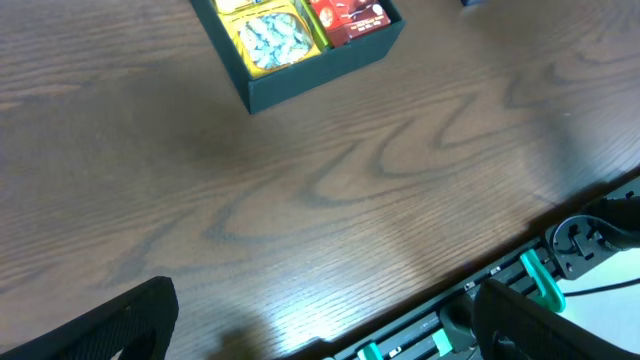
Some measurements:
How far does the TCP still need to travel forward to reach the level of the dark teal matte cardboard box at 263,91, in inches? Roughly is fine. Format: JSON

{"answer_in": 12}

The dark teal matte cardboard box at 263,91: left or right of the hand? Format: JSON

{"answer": "left"}

